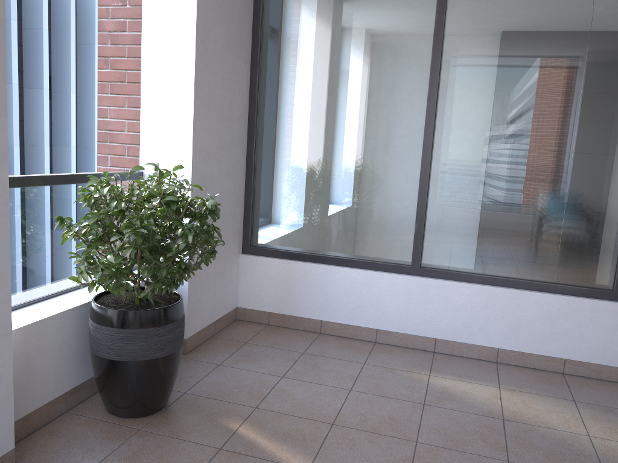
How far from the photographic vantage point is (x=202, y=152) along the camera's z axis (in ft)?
10.6

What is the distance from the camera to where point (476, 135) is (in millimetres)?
3412

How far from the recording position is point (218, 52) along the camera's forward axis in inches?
130

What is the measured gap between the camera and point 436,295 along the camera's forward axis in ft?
11.7

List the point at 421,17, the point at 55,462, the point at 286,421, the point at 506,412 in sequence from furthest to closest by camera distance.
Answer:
the point at 421,17, the point at 506,412, the point at 286,421, the point at 55,462

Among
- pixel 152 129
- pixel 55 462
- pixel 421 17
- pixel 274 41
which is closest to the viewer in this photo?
pixel 55 462

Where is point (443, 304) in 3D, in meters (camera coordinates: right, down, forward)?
(0.89, 0.48, 3.55)

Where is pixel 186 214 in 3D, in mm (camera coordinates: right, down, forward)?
(-562, -76, 2451)

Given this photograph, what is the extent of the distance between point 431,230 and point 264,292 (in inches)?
50.3

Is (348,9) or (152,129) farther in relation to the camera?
(348,9)

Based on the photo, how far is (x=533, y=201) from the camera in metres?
3.36

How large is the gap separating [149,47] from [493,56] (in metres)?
2.08

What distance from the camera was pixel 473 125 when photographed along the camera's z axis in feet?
11.2

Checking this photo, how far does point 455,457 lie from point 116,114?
2.63 meters

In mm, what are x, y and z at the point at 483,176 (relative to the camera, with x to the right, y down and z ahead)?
(1120, -350, 3432)

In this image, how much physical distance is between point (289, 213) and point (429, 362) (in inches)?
54.8

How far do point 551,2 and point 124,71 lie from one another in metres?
2.58

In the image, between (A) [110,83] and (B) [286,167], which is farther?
(B) [286,167]

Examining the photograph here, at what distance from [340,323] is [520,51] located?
212cm

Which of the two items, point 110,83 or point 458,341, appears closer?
point 110,83

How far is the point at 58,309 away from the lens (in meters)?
2.46

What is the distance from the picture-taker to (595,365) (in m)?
3.33

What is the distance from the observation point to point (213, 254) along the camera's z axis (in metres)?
2.57
